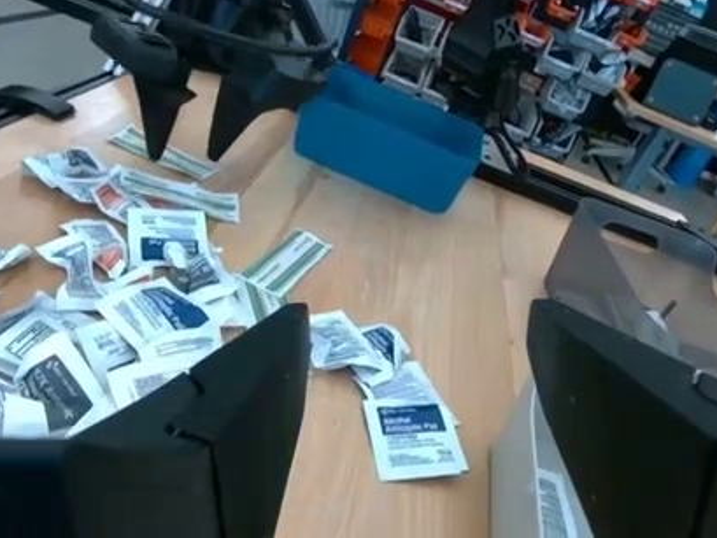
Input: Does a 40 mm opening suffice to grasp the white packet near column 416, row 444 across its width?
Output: No.
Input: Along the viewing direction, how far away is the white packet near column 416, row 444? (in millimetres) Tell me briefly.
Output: About 311 mm.
